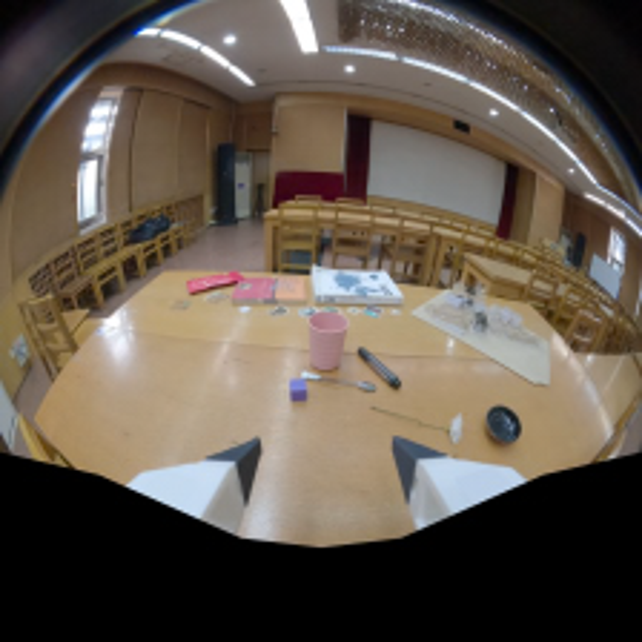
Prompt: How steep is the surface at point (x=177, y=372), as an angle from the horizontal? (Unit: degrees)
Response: 0

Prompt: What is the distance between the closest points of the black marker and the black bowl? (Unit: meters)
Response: 0.195

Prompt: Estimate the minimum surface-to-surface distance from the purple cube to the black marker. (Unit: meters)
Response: 0.152

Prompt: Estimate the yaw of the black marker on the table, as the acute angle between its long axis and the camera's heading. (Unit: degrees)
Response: 34

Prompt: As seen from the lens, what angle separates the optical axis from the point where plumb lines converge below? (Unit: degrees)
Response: 58

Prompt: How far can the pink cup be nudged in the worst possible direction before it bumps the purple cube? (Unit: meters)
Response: 0.065

